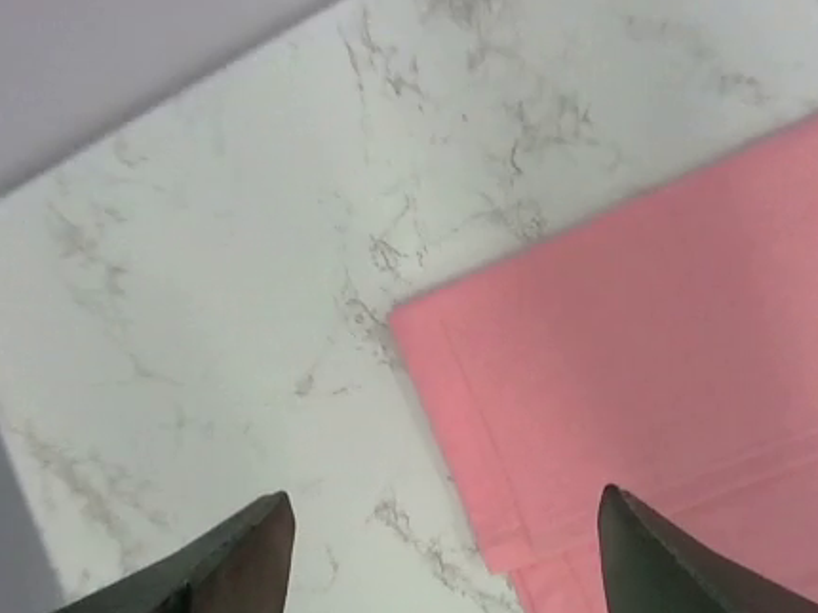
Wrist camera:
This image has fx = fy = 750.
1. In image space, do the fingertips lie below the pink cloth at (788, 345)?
Yes.
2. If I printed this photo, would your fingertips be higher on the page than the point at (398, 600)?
Yes.
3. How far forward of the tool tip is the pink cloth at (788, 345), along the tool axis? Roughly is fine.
0.14 m.
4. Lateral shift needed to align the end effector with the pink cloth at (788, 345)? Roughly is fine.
0.15 m right.
